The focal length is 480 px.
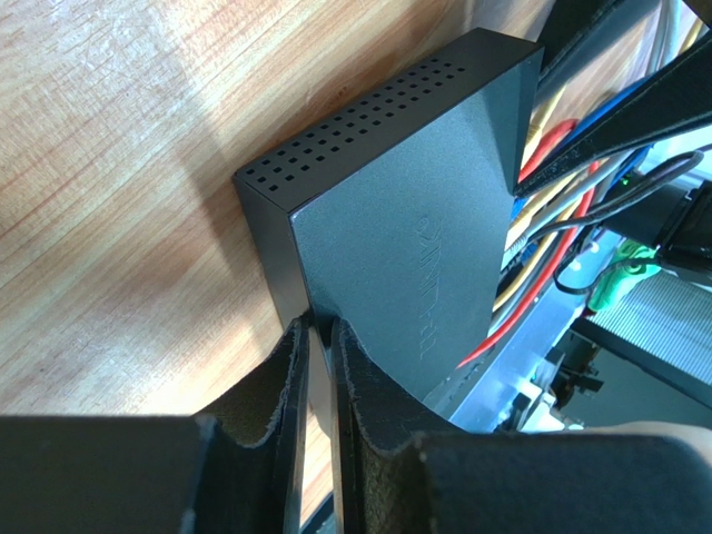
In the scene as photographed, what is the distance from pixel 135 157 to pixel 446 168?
0.287 ft

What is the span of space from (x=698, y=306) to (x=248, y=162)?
204.01 inches

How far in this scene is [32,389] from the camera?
4.18 inches

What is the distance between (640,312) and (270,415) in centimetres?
516.4

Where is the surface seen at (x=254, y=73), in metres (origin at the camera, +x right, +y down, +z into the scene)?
(-0.024, -0.045, 0.112)

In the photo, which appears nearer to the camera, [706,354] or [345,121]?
[345,121]

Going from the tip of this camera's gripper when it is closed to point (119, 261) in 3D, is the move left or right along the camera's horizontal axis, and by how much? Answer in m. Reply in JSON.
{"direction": "left", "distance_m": 0.043}

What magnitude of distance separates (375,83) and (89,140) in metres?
0.088

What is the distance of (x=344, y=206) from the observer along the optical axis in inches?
4.80

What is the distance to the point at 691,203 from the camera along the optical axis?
468 mm

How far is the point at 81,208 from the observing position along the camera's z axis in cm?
9.5

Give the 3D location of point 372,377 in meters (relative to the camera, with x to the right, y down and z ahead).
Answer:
(0.003, 0.022, 0.097)

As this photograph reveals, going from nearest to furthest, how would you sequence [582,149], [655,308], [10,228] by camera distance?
[10,228], [582,149], [655,308]

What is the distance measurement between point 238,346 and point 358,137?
8.1 cm

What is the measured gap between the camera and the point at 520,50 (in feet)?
0.490

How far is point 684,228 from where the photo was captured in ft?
1.514

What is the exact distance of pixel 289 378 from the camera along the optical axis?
9.6cm

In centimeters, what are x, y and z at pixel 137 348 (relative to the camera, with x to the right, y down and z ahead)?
(-5.9, 2.2, 12.5)

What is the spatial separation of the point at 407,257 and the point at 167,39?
9.3cm

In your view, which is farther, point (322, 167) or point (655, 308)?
point (655, 308)

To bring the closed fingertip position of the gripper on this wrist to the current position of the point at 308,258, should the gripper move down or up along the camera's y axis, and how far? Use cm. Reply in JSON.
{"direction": "up", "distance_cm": 2.2}

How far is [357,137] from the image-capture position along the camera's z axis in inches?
5.02

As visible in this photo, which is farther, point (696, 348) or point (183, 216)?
point (696, 348)

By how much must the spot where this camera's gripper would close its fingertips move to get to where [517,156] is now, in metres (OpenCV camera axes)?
(0.069, -0.059, 0.025)

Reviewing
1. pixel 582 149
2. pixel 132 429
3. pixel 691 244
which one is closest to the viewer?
pixel 132 429

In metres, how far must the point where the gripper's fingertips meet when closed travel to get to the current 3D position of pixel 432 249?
0.048

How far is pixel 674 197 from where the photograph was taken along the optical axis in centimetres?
47.0
